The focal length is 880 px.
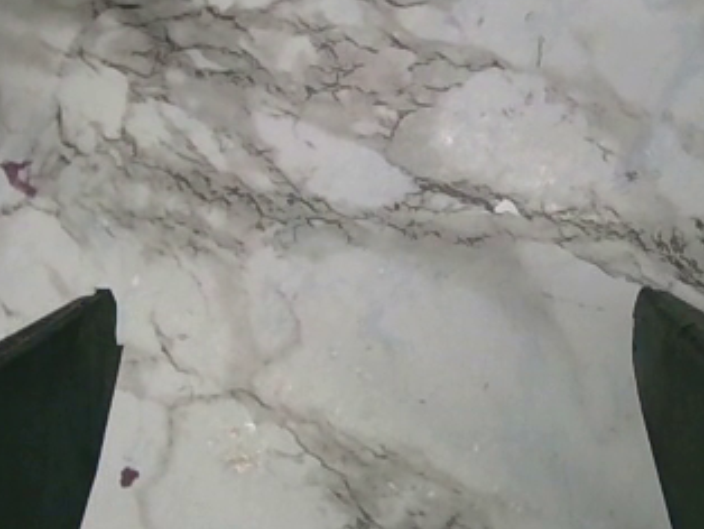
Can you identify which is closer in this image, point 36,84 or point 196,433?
point 196,433

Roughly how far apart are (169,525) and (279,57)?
7.52 inches

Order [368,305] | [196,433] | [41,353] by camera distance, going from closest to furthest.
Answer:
[41,353]
[368,305]
[196,433]

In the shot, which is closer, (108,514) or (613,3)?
(613,3)

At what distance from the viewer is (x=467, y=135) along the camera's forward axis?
1.040ft

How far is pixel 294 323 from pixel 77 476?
206 millimetres

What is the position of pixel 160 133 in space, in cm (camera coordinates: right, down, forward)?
(-8.1, -5.6, 37.8)

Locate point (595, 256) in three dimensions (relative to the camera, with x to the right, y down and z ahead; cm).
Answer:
(8.2, -0.3, 29.3)

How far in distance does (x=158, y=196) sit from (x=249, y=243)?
51 millimetres

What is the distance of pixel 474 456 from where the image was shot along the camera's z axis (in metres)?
0.305

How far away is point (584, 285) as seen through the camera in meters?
0.294

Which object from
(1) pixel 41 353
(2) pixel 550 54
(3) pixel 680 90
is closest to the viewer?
(1) pixel 41 353

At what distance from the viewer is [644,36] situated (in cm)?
29.2

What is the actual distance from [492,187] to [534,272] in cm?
3.4

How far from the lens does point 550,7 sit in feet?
1.008

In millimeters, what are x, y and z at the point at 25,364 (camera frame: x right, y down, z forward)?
(-43, 13, 119)

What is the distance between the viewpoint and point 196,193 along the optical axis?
0.366 meters

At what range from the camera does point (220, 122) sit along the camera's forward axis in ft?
1.197

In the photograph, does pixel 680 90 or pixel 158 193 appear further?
pixel 158 193

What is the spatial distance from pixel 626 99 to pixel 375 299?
115 millimetres

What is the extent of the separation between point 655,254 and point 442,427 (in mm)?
94

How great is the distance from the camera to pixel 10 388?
4.53 inches

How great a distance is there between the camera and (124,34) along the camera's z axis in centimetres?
39.2
